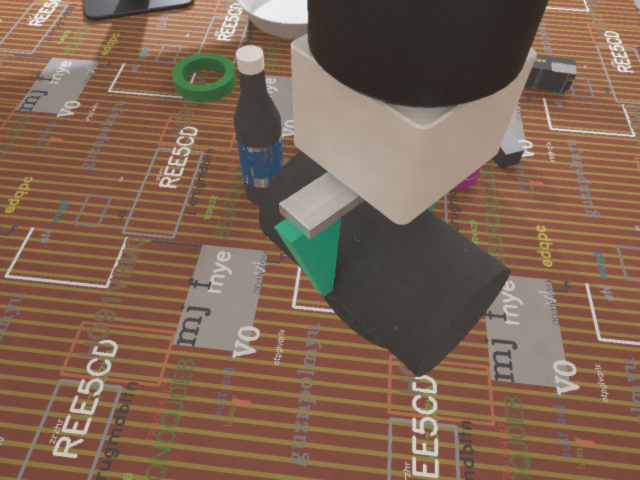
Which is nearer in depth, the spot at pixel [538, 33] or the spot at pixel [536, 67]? The spot at pixel [536, 67].
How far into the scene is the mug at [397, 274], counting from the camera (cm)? Approx. 21.3 centimeters.
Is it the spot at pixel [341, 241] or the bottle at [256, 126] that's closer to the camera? The spot at pixel [341, 241].
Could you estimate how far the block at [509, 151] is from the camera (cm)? Approx. 75.2 centimeters.
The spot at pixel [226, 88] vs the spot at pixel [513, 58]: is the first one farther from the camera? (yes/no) Yes.
